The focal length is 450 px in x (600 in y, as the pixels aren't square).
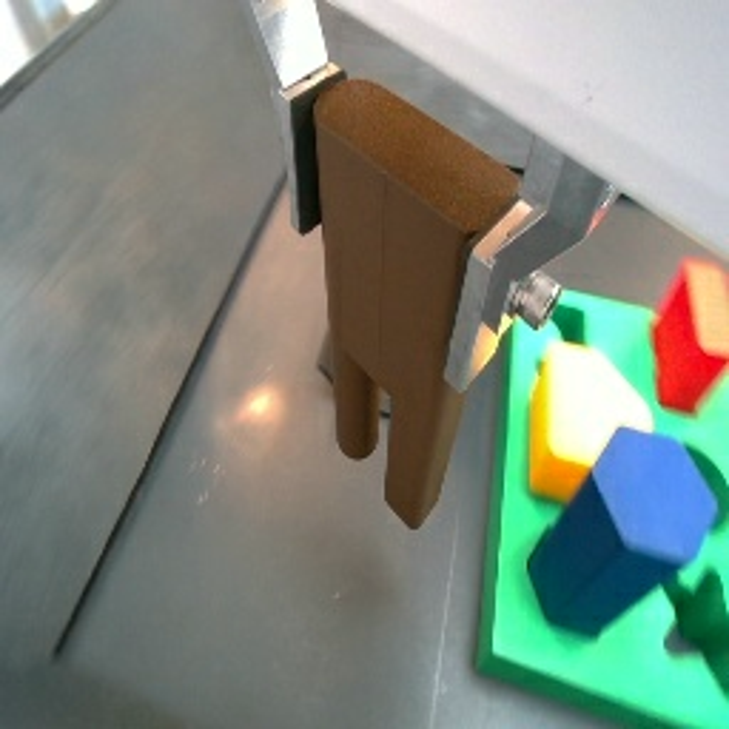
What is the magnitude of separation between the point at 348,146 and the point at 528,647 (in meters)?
0.235

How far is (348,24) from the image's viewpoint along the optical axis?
0.550 meters

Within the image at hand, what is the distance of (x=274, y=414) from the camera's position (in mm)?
388

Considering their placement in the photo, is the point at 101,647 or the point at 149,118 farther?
the point at 149,118

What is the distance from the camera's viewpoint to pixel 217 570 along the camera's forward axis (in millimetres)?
330

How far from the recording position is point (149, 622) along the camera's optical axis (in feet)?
1.032

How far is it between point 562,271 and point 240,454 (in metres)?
0.345

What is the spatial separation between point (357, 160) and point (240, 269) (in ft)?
1.187

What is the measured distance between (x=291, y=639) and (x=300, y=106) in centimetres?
26.5

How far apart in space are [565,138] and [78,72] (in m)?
0.453

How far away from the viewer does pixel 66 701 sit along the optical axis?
0.272 metres

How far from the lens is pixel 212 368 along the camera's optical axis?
41.2cm

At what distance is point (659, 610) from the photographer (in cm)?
26.2

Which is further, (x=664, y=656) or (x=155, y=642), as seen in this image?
(x=155, y=642)

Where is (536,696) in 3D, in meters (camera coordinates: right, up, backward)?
(0.117, -0.160, -0.286)

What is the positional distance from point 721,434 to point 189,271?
0.441 metres

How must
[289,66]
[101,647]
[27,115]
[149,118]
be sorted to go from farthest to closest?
[149,118]
[27,115]
[101,647]
[289,66]

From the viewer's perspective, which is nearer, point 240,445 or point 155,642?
point 155,642

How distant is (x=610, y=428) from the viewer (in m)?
0.259

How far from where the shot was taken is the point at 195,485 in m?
0.360

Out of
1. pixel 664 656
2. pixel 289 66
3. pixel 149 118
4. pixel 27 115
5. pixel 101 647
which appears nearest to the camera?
pixel 289 66

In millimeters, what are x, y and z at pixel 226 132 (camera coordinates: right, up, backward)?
(-140, 190, -478)

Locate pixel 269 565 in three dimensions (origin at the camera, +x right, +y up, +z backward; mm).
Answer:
(-65, -110, -331)
